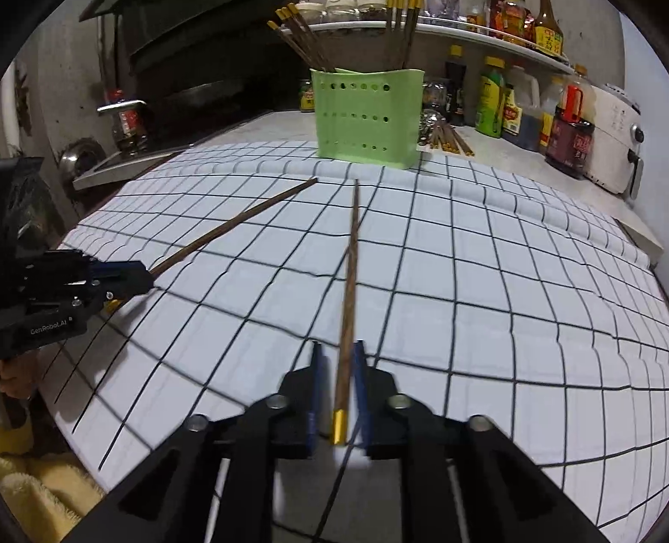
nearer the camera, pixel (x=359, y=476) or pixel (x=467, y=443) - pixel (x=467, y=443)
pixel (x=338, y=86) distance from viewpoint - 10.7 inches
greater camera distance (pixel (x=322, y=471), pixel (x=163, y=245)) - pixel (x=163, y=245)
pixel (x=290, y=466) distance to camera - 3.5 inches
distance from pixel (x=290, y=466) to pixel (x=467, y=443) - 2.9 inches
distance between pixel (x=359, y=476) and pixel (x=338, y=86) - 14.6 inches
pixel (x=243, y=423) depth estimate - 2.5 inches
